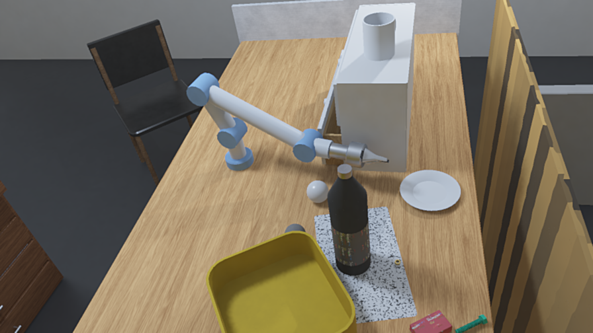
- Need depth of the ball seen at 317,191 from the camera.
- 1.34 metres
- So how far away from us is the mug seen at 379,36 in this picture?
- 1.29 metres
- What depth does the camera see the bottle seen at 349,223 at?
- 1.05 metres
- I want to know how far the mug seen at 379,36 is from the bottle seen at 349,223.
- 0.54 metres
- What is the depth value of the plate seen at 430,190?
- 1.35 metres
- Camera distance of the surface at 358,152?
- 1.31 metres
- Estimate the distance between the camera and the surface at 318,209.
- 1.36 metres
